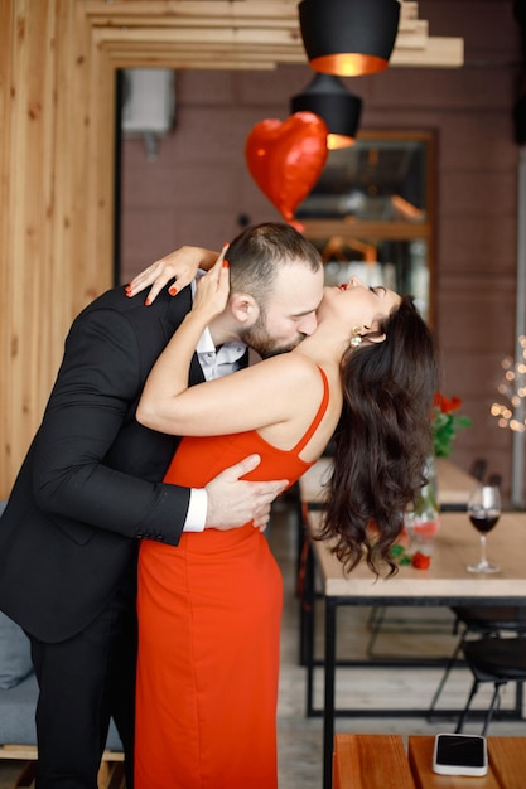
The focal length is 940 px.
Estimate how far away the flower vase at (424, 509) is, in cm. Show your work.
Edges: (430, 456), (430, 556)
True size: about 33.3 cm
Size in the image = 556 - 456 = 100 px
Depth = focal length * true size / size in the image = 940 * 33.3 / 100 = 313.0 cm
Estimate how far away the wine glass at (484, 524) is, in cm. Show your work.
Edges: (484, 485), (484, 574)
True size: about 28.2 cm
Size in the image = 574 - 485 = 89 px
Depth = focal length * true size / size in the image = 940 * 28.2 / 89 = 297.8 cm
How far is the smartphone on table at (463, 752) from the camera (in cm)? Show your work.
Edges: (432, 756), (487, 756)
True size: about 11.4 cm
Size in the image = 487 - 432 = 55 px
Depth = focal length * true size / size in the image = 940 * 11.4 / 55 = 194.8 cm
